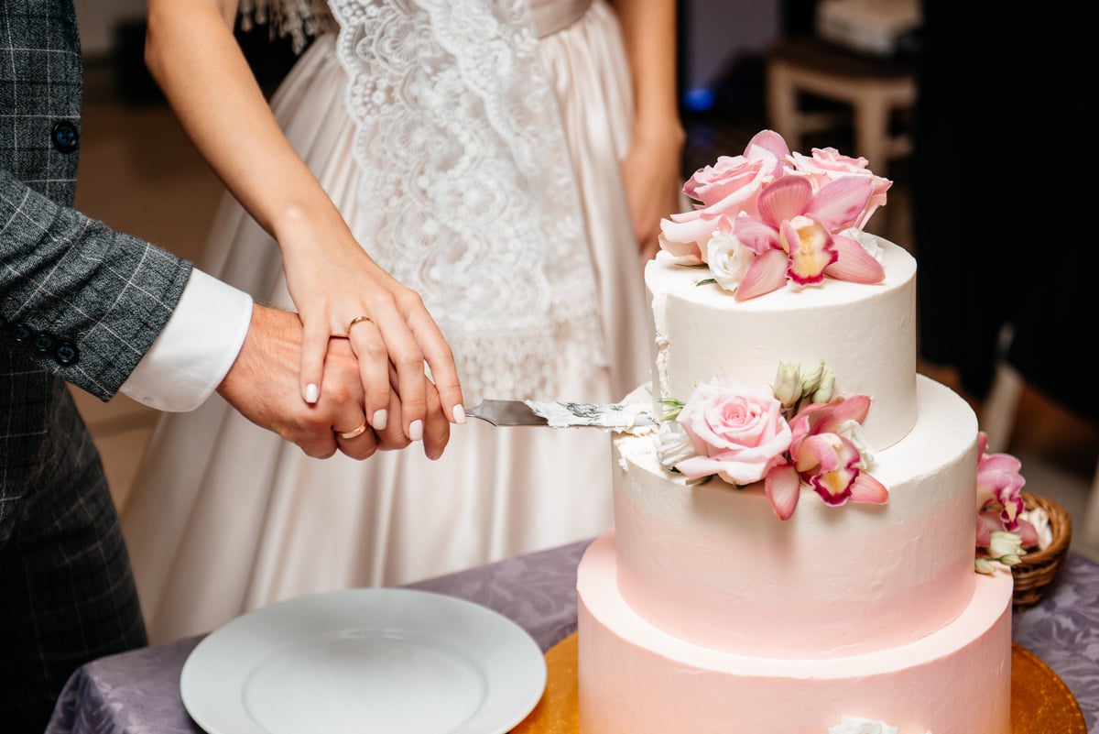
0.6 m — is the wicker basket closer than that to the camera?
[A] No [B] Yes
[A]
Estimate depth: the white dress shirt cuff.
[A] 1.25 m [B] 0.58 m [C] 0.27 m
[A]
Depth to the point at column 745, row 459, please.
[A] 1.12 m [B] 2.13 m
[A]
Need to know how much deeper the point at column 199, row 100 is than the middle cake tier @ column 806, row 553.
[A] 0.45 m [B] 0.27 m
[B]
